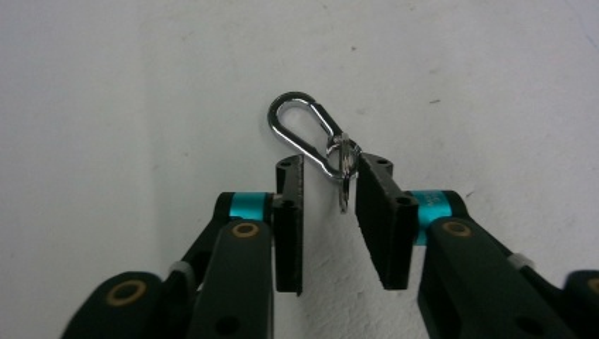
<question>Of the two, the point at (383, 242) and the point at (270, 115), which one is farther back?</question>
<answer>point at (270, 115)</answer>
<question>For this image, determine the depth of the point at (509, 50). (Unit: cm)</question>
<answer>13.6</answer>
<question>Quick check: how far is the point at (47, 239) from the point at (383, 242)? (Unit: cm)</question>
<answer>14.1</answer>
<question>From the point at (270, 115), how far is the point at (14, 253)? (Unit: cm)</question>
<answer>12.4</answer>
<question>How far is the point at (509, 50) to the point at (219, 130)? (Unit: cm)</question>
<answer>13.4</answer>
